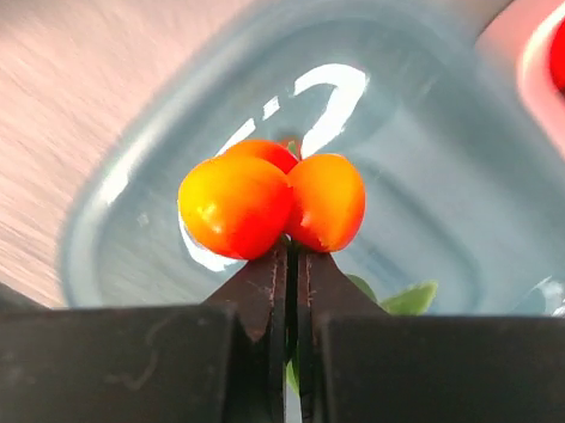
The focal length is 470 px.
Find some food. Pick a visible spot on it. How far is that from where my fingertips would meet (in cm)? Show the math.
Where the fingertips would meet: pixel (295, 239), depth ≈ 14.9 cm
Food: pixel (235, 200), depth ≈ 10.2 cm
Forward = object depth - fingertip depth = 10.2 - 14.9 = -4.7 cm
Right of the fingertips ≈ -1.2 cm
Down from the fingertips ≈ -1.4 cm
Distance = √(forward² + right² + down²) = √((-4.7)² + (-1.2)² + (-1.4)²) = 5.0 cm
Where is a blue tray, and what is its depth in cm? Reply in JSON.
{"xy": [346, 63], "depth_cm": 28.5}
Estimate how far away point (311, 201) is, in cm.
11.5
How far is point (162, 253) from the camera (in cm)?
31.7
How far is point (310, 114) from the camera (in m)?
0.29
